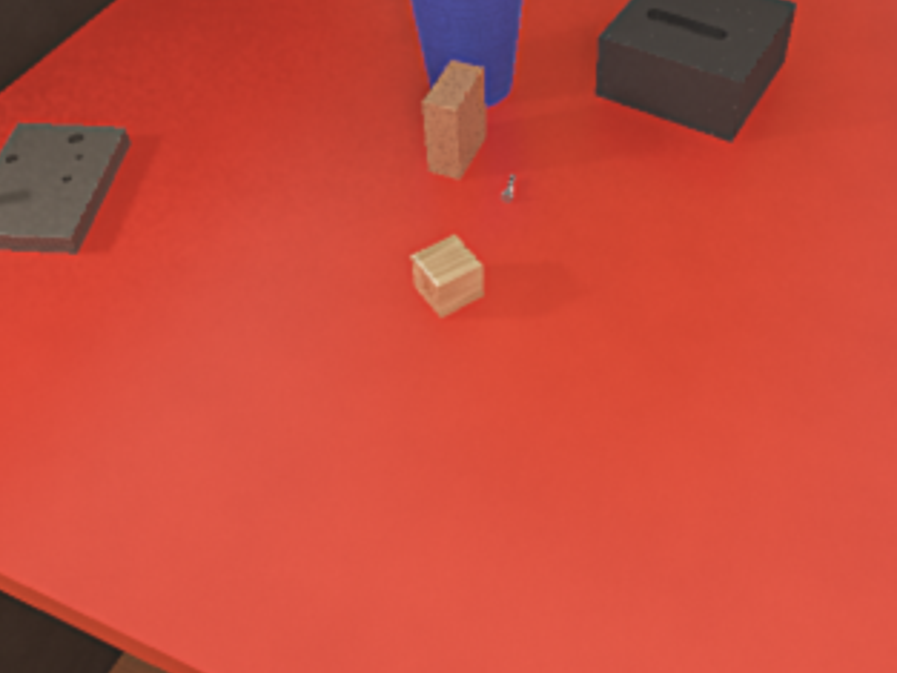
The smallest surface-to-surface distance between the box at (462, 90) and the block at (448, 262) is 70mm.
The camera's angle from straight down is 39 degrees.
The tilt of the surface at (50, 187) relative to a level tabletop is 1 degree.
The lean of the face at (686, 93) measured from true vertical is 0 degrees.
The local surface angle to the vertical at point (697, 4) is 89 degrees.
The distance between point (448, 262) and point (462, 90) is 111mm.
